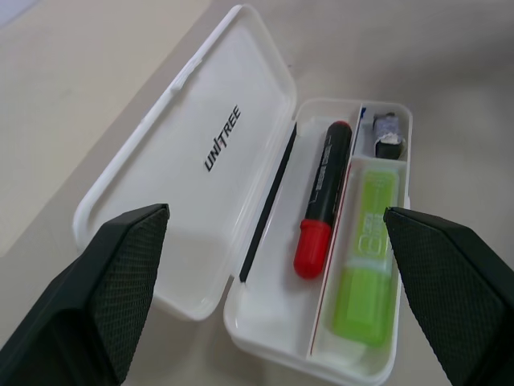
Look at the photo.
Question: What's the red marker's width?
Answer: 1.7 centimetres

Question: Looking at this photo, what's the depth of the red marker?
1) 29.3 centimetres
2) 20.8 centimetres
3) 14.8 centimetres
Answer: 2)

